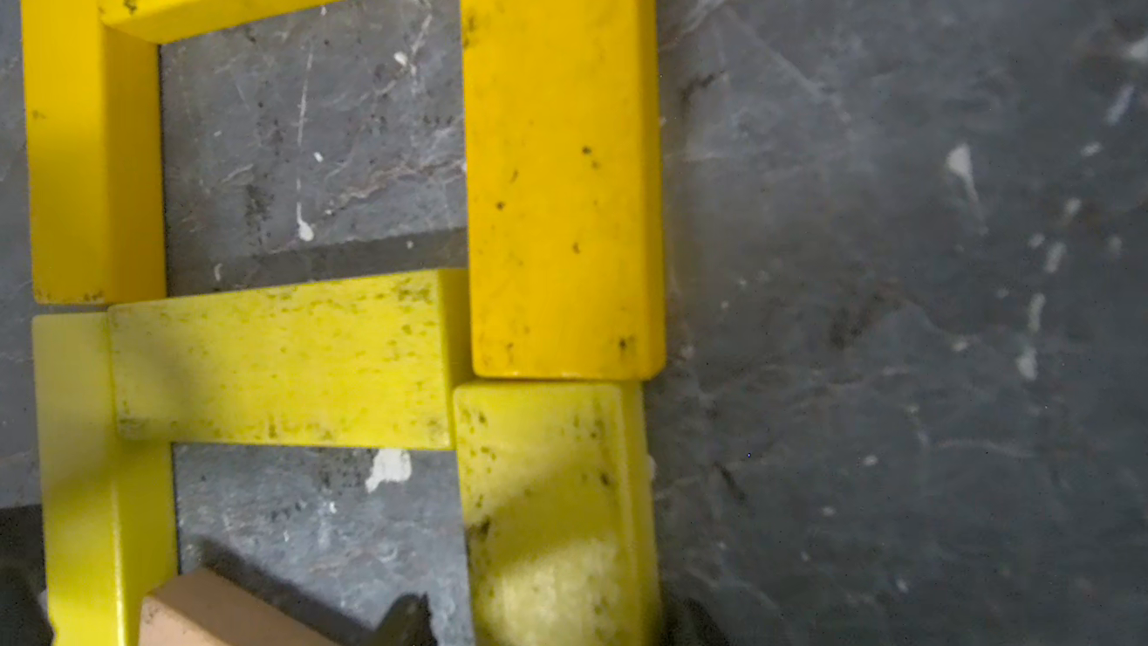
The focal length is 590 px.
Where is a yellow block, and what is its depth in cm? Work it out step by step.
Pixel: (110, 510)
Edge pixels: (44, 523), (175, 516)
Size in pixels = sqrt((175 - 44)^2 + (523 - 516)^2) = 131 px
True size ≈ 3.0 cm
Depth = focal length * true size / size in pixels = 590 * 3.0 / 131 = 13.5 cm
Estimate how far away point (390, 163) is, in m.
0.116
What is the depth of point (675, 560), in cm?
9.7
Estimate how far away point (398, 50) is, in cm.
11.4
